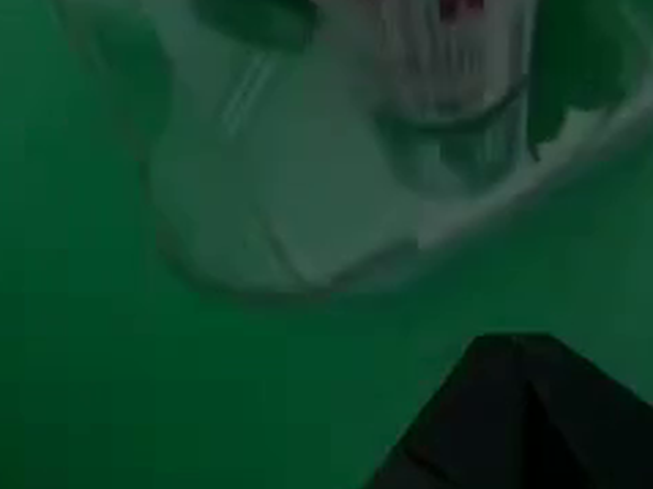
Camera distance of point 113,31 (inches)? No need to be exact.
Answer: ~13 inches
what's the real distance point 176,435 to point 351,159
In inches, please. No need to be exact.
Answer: ~4 inches
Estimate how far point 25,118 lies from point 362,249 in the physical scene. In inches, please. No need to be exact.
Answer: ~5 inches
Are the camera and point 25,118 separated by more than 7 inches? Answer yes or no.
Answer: Yes
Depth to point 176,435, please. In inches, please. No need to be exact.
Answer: ~12 inches
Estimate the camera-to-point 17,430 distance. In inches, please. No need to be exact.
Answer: ~12 inches
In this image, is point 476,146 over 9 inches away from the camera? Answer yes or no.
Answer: Yes
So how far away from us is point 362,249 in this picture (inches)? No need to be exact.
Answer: ~12 inches
